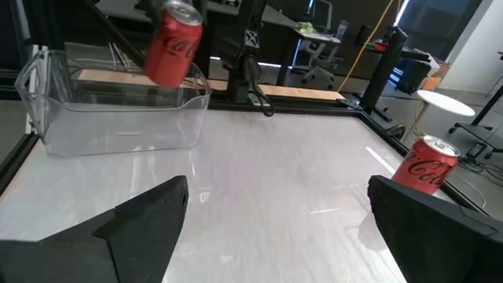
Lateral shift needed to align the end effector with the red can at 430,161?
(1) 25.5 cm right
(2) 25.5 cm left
1
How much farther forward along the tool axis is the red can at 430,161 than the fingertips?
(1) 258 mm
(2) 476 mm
1
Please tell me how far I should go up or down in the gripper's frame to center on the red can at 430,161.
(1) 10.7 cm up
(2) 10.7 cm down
2
